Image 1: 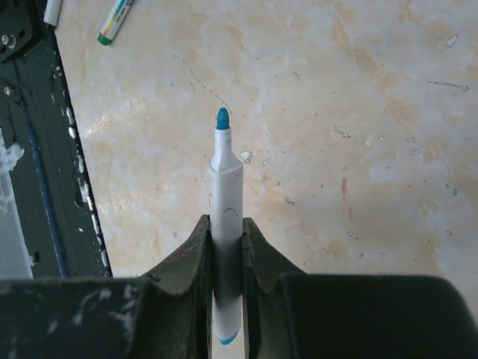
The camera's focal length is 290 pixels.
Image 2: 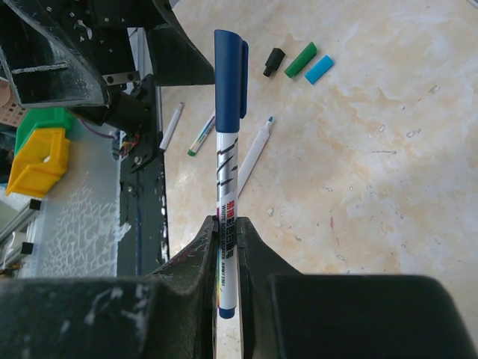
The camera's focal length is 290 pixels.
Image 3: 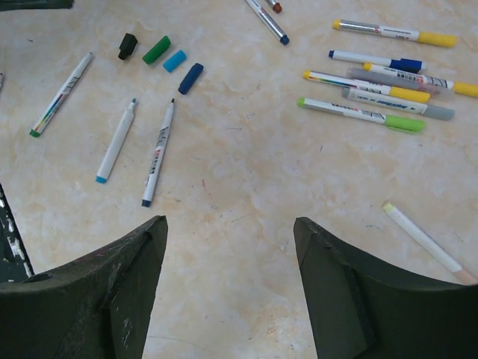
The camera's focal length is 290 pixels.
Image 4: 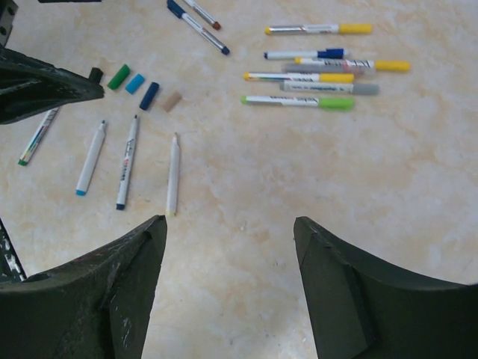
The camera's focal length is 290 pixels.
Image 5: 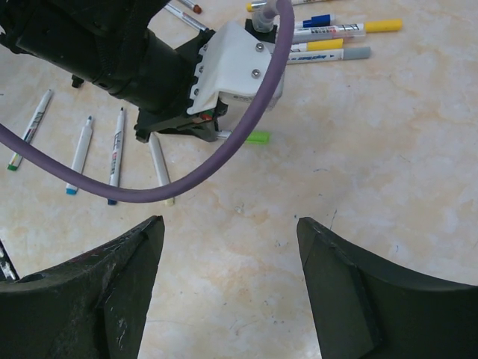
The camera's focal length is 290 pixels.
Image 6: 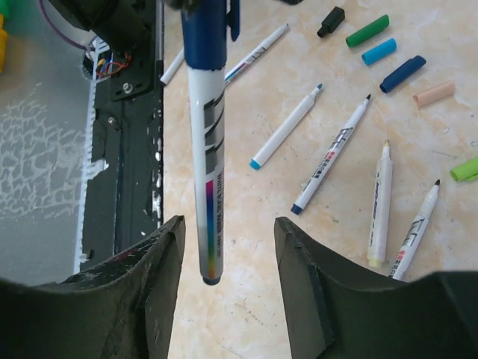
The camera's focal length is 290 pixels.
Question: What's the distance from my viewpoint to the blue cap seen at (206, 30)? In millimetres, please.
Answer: 67

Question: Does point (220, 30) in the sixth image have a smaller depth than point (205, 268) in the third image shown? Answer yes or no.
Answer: Yes.

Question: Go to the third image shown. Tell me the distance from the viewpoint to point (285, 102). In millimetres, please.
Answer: 350

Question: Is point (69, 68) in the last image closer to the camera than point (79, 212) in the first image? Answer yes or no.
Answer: No.

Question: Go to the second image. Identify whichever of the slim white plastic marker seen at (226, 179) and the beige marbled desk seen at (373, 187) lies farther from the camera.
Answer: beige marbled desk

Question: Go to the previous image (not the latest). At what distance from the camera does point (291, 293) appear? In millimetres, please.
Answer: 297

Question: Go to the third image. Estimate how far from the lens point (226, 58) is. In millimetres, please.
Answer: 368

